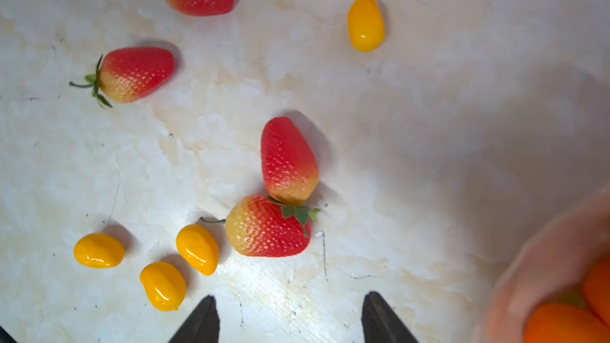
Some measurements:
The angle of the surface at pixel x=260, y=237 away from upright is 75 degrees.
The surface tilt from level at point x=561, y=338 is 42 degrees.
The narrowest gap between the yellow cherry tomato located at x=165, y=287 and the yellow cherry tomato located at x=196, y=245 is 1.9 cm.
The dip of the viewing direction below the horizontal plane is 84 degrees.
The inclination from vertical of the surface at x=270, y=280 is 90 degrees.
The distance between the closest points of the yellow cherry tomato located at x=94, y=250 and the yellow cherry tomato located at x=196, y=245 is 5.2 cm.
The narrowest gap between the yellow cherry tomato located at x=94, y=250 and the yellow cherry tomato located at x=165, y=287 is 2.1 cm.
